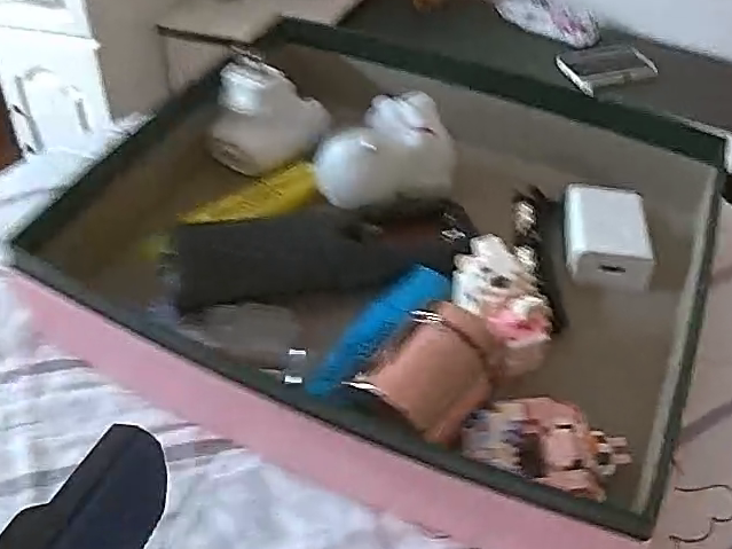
### Which half of the frame is the worse place to drop a tool that must not touch the white charger, right or left?
A) left
B) right
B) right

### Hit the white charger from its right side, as seen in the image: would it move toward the picture's middle?
A) no
B) yes
B) yes

